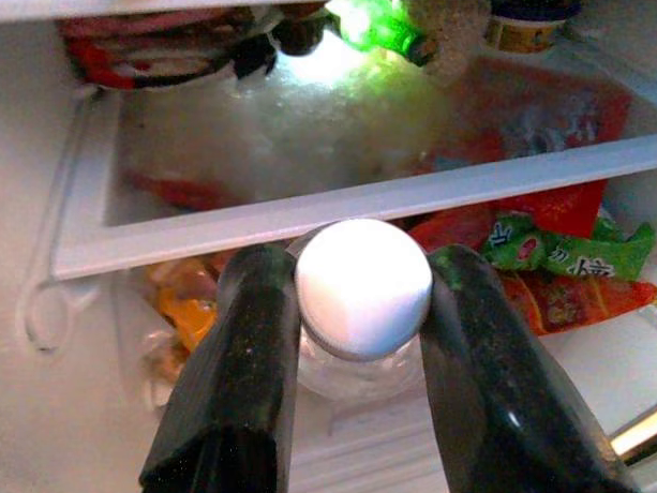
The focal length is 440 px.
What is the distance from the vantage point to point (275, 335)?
69mm

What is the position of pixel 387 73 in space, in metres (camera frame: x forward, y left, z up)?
(0.499, -0.068, 0.200)

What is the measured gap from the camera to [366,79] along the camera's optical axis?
0.496 metres

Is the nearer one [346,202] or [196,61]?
[346,202]

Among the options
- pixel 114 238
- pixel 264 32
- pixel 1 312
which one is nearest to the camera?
pixel 1 312

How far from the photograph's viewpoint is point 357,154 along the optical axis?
45.8 cm

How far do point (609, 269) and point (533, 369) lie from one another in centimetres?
44.3

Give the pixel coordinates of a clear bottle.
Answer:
(360, 296)

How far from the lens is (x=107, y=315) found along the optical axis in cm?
35.1

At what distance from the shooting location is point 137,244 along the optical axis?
11.65 inches

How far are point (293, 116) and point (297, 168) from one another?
0.062 m

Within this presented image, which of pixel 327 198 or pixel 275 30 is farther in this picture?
pixel 275 30

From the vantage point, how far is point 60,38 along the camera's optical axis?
385 mm

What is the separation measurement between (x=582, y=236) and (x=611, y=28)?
0.246 m

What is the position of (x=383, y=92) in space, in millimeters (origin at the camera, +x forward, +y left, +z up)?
(487, -61, 173)

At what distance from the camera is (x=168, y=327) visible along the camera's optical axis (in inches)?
15.93

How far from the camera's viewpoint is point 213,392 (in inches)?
2.34

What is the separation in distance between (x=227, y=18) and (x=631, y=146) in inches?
15.27
